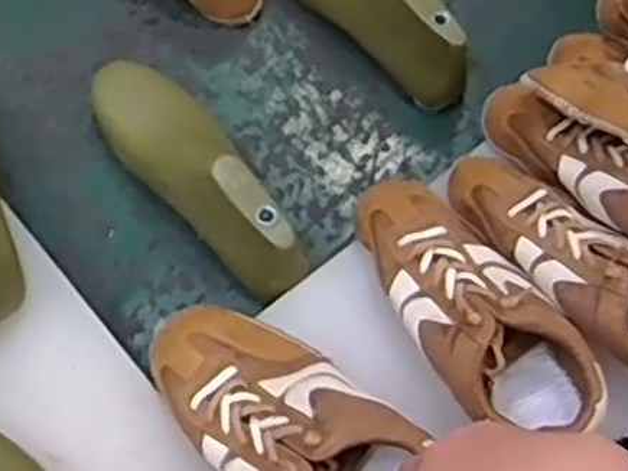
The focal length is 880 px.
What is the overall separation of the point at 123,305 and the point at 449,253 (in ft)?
0.869

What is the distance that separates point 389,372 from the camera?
2.165ft

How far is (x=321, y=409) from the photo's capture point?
1.844 feet

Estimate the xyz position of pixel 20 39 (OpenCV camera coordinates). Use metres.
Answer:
(-0.274, -0.183, 0.815)

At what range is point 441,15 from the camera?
75.1 centimetres

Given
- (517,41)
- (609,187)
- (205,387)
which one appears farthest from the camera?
(517,41)

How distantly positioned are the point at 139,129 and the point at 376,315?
24.7 centimetres

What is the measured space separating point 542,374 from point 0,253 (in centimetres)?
39.9

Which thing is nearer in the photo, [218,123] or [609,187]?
[609,187]

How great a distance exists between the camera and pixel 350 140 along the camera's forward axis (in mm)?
790

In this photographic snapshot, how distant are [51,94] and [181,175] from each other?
18.4 cm

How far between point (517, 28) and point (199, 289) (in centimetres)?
41.1

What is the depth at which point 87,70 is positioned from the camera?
0.806 m

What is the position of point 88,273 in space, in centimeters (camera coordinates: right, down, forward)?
(-18.7, 3.2, 72.5)

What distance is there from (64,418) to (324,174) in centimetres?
30.2

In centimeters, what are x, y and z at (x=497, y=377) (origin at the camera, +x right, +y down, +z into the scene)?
(13.2, 10.2, 63.6)

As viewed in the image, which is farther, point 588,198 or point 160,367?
point 588,198

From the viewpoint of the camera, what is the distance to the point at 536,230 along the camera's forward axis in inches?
25.80

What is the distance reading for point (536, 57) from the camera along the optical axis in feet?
2.803

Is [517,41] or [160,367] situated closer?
[160,367]

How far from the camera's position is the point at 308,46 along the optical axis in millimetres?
835

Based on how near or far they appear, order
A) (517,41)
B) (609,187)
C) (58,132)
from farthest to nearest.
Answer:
(517,41) → (58,132) → (609,187)

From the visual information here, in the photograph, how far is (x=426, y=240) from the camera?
25.53 inches
